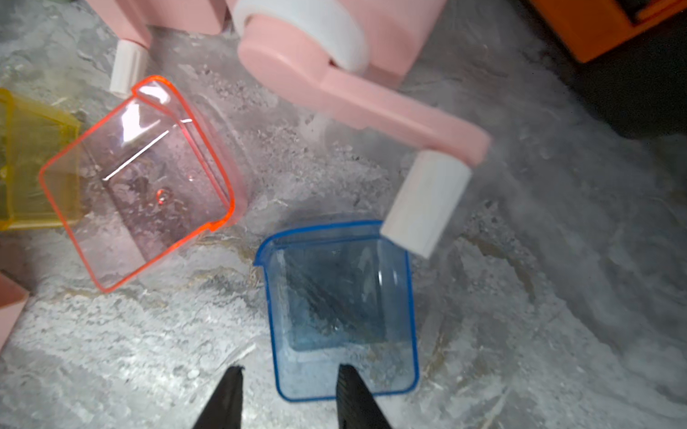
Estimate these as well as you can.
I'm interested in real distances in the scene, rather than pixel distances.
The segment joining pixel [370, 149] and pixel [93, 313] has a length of 14.2 cm.
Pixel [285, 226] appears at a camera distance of 13.4 cm.
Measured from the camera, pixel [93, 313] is 12.2 cm away.
